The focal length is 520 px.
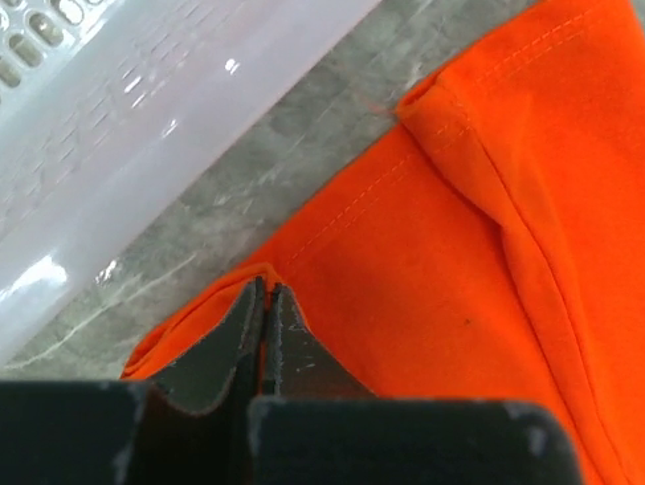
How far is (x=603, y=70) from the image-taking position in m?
0.200

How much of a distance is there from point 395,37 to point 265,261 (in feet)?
0.317

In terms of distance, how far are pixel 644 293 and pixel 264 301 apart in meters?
0.191

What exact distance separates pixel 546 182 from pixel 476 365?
85 mm

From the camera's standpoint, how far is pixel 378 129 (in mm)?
199

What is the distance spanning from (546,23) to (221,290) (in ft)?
0.506

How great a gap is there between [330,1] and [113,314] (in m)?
0.160

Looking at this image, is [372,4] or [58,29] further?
[58,29]

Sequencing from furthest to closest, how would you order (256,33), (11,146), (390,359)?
(390,359) → (11,146) → (256,33)

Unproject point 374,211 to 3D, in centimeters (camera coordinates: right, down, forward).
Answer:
(2.0, -1.2, 20.4)

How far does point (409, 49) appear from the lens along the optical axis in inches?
7.60

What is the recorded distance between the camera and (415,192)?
20.5cm

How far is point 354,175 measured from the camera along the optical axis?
198 millimetres

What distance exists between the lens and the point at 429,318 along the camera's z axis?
0.223 meters

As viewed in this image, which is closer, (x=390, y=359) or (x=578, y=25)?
(x=578, y=25)

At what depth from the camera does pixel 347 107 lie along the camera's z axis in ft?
0.637

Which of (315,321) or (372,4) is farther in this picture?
(315,321)

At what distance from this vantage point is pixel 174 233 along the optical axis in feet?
0.631

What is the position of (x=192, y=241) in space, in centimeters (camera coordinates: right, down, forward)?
(-4.9, 0.0, 19.5)

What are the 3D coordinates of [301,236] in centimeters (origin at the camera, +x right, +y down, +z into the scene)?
(-0.8, -0.2, 20.0)

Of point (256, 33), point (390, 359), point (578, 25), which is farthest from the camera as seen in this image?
point (390, 359)

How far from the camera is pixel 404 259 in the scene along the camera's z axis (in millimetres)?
212
